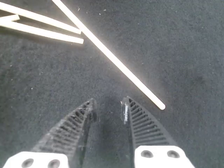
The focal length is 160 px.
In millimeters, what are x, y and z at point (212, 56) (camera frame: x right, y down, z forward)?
(117, -30, 182)

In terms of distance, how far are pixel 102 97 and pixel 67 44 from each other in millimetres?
63

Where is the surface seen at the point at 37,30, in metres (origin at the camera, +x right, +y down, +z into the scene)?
(-0.070, -0.050, 0.153)

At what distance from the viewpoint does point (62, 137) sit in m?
0.094

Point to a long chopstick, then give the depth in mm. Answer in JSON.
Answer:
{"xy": [112, 57], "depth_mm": 161}

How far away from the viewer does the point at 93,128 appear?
5.65 inches

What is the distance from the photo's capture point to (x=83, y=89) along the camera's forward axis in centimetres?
14.9

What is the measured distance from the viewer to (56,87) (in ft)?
0.477

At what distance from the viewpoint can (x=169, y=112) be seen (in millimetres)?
159

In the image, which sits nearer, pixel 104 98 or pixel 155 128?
pixel 155 128

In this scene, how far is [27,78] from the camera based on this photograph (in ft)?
0.469

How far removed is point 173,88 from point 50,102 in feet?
0.399

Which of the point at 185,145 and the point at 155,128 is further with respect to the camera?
the point at 185,145

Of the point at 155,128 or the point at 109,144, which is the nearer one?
the point at 155,128

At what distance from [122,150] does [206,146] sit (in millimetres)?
86

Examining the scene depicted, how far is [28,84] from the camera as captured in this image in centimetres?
14.2

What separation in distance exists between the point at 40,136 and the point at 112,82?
3.13 inches

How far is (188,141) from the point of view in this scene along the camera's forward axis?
0.156m
